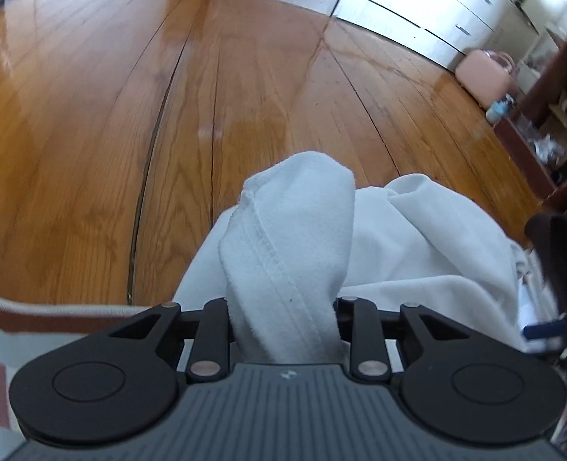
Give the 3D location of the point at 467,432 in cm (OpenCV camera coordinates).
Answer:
(3.5, 3.9, 3.5)

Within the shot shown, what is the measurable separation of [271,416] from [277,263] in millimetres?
58

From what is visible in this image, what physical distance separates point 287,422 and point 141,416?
2.9cm

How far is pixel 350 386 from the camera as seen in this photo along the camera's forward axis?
0.180 ft

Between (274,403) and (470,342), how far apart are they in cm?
5.6

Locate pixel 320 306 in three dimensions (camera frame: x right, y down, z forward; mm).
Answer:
(13, 26, 95)

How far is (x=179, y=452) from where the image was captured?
3.6cm

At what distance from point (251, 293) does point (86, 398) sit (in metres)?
0.063

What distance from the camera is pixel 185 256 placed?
0.228 meters

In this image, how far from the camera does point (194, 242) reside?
0.237 meters

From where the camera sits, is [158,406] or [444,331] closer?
[158,406]

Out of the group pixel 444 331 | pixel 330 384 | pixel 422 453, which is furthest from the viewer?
pixel 444 331

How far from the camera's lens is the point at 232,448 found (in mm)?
39

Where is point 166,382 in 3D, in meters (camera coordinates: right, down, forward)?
(-0.027, 0.034, 0.053)

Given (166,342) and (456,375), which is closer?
(456,375)

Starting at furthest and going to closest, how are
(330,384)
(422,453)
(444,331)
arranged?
1. (444,331)
2. (330,384)
3. (422,453)

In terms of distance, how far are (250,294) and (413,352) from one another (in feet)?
0.186

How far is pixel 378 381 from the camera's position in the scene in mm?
57

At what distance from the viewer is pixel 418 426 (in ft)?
0.134

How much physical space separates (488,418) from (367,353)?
0.122ft

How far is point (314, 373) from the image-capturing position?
0.060 metres

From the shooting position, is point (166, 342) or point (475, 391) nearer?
point (475, 391)

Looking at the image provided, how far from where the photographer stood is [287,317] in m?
0.092
